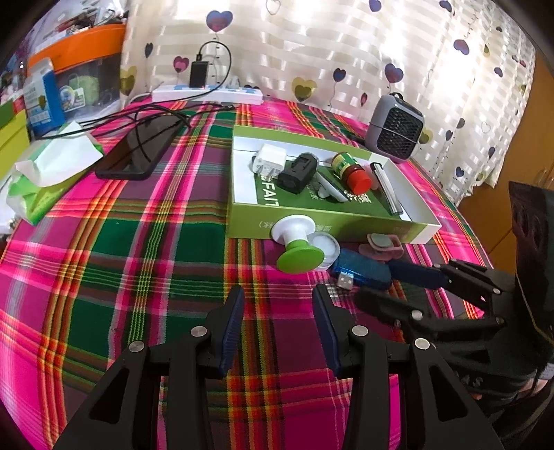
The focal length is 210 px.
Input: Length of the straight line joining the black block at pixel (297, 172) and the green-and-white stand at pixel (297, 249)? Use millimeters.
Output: 102 mm or so.
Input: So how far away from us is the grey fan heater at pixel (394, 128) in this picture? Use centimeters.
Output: 32.7 cm or so.
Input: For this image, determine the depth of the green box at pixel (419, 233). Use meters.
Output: About 0.201 m from the camera.
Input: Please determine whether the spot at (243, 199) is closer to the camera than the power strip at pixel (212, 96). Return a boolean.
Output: True
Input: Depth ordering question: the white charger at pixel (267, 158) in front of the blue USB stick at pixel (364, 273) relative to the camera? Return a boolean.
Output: False
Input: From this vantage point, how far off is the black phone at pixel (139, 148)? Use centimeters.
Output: It's about 20.2 cm away.
